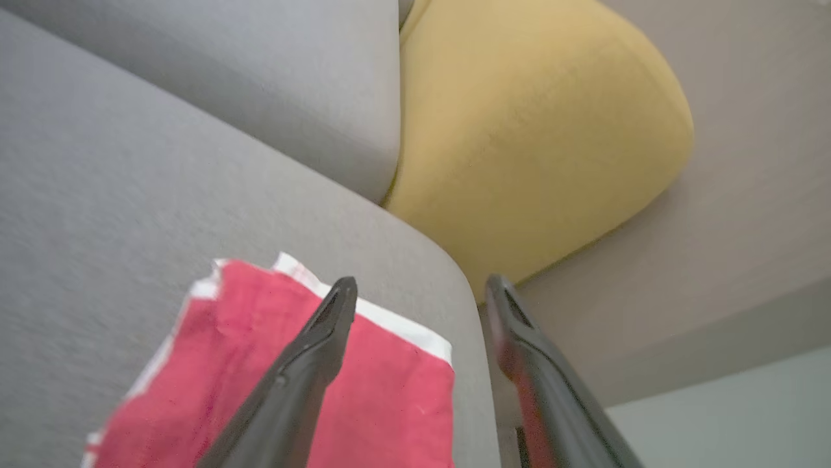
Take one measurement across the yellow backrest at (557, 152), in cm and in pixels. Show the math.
True size ≈ 42.8 cm
Edges: (400, 152), (689, 152)
Size in the image = 689 - 400 = 289 px
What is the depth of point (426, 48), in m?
0.676
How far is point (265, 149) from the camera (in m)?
0.309
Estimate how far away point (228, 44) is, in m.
0.390
